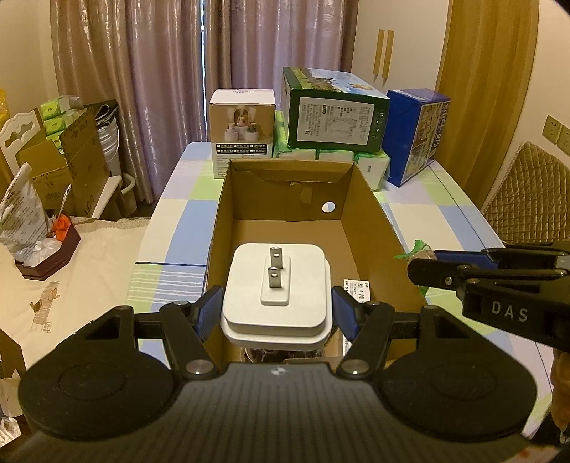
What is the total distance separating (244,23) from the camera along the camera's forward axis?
1097 mm

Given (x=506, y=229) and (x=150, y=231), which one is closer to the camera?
(x=150, y=231)

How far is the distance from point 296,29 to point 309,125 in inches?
42.38

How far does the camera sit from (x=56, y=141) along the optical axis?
2.322ft

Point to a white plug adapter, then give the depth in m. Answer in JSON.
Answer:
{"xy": [274, 290], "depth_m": 0.134}

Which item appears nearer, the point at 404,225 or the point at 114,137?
the point at 404,225

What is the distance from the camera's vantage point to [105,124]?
1.111 metres

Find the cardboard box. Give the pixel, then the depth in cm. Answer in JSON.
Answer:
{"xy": [367, 199], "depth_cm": 38.4}

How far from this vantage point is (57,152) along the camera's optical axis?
0.717 metres

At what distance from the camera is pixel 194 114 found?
1425 mm

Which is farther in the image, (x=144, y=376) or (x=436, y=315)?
(x=436, y=315)

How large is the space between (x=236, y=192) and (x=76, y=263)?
688 millimetres

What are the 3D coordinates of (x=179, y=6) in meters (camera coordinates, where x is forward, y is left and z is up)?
(0.965, 0.518, 1.149)

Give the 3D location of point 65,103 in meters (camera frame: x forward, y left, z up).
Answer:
(0.860, 1.018, 0.585)

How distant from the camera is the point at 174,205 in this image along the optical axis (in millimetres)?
524

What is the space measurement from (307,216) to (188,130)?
127.3 cm

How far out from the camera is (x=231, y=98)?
50.0cm

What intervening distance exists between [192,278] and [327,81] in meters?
0.473

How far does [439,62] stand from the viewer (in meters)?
0.592
